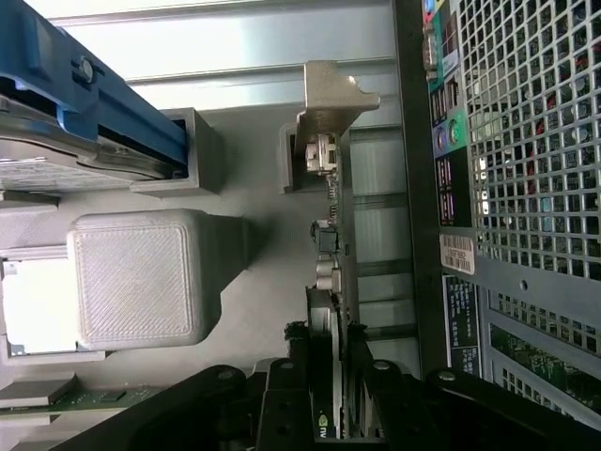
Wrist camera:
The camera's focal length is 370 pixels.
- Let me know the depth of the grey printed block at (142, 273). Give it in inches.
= 2.9
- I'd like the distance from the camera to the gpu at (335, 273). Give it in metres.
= 0.142
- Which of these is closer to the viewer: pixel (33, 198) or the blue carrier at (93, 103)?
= blue carrier at (93, 103)
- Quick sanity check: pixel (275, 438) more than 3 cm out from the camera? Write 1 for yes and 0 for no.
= 1
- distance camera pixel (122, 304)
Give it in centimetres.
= 7.4
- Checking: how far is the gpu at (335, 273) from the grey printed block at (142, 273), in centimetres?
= 8.3
